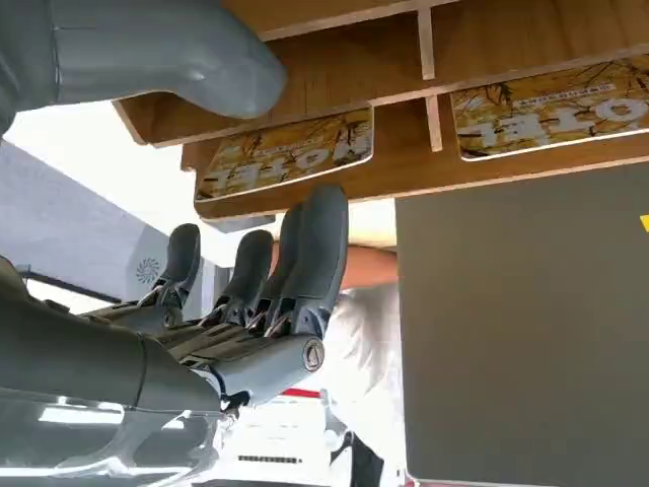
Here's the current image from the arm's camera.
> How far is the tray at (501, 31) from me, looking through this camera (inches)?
5.3 inches
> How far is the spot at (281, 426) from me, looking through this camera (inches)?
296.4 inches
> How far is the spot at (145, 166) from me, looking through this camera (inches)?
15.8 inches
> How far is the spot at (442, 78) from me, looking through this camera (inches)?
5.2 inches
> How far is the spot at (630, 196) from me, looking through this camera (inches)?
11.1 inches
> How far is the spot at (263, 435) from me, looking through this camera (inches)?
297.4 inches
